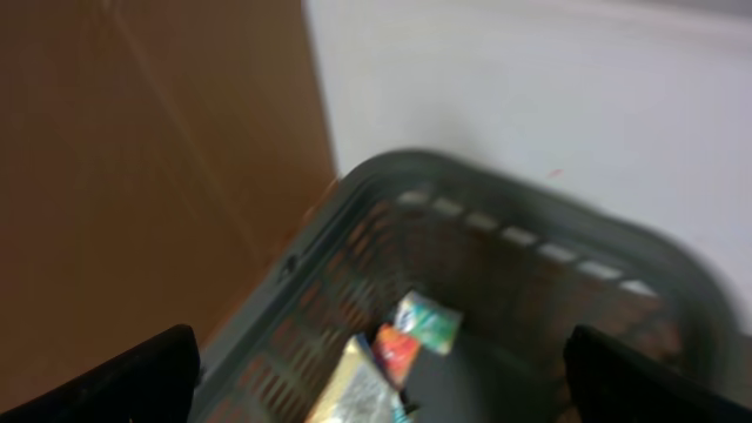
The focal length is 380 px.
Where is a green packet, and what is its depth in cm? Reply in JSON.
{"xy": [427, 321], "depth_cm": 46.7}
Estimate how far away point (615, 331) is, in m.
0.340
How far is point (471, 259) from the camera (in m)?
0.396
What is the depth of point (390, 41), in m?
0.455
